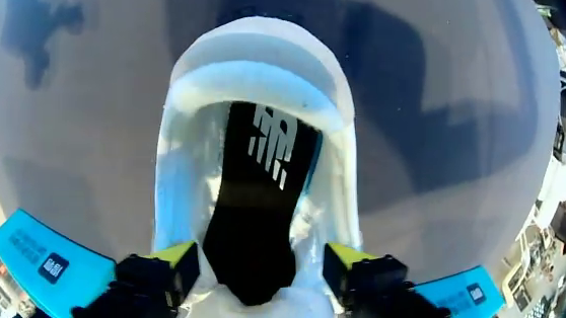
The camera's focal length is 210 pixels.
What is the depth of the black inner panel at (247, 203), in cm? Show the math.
Actual span ≈ 5.2 cm
Endpoints: (217, 197), (293, 212)
Apparent span = √((293 − 217)² + (212 − 197)²) = 77 px
Depth = focal length × actual span / apparent span = 210 × 5.2 / 77 = 14.2 cm
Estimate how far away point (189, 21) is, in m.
0.13
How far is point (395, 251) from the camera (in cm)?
21.7
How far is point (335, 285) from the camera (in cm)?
7.8
